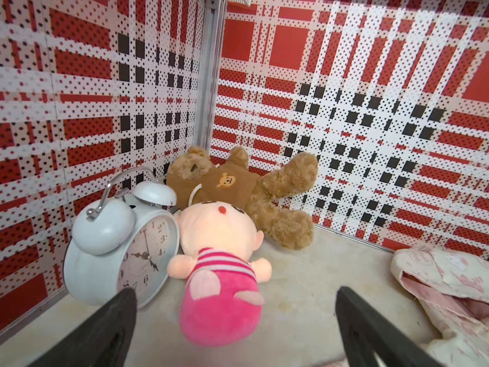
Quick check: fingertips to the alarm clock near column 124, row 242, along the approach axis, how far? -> 8.2 cm.
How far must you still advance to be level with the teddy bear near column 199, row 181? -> 29.0 cm.
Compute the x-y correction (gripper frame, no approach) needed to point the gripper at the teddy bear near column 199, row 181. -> Left: 6.6 cm / down: 9.0 cm.
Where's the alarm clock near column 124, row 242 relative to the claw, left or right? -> Left.
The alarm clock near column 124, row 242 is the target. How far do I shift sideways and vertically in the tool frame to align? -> Left: 10.1 cm / down: 4.4 cm.
